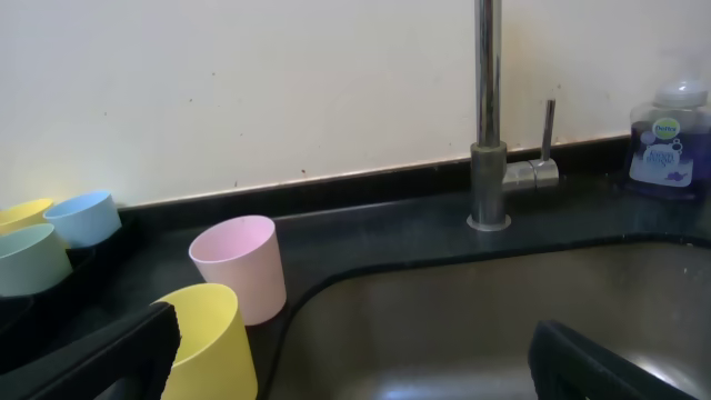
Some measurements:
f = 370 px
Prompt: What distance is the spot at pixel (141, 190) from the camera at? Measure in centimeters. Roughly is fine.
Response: 53

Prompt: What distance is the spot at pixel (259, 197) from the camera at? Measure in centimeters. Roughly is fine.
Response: 52

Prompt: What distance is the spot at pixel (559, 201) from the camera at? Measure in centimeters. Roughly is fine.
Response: 44

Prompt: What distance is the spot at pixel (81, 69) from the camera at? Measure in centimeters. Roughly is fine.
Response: 46

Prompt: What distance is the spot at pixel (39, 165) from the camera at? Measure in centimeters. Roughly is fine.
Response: 52

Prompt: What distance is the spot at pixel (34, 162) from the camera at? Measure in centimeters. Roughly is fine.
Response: 51

